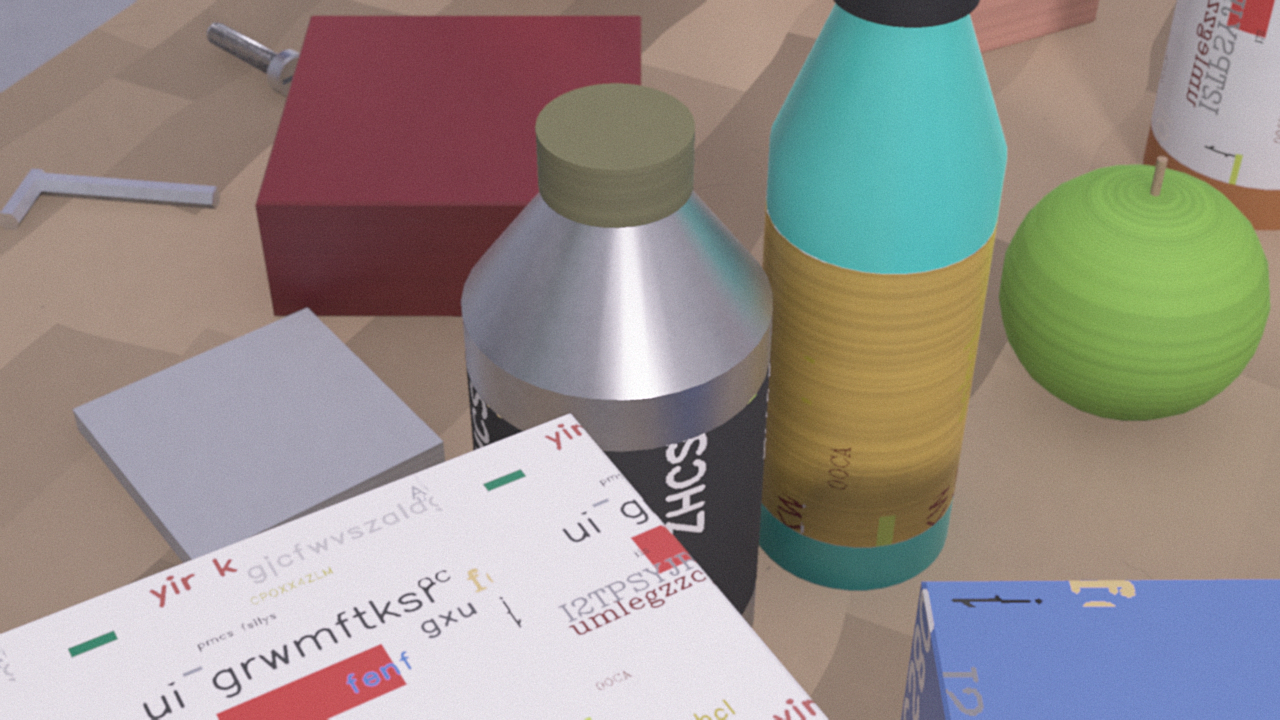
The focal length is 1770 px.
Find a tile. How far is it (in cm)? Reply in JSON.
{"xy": [255, 435], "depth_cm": 45.4}
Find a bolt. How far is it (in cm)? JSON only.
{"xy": [256, 56], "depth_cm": 59.5}
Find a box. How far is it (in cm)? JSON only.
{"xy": [416, 151], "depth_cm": 49.6}
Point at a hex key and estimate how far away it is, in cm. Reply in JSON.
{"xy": [103, 191], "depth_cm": 54.4}
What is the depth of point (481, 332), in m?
0.346
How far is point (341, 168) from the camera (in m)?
0.490
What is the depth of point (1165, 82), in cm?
53.6
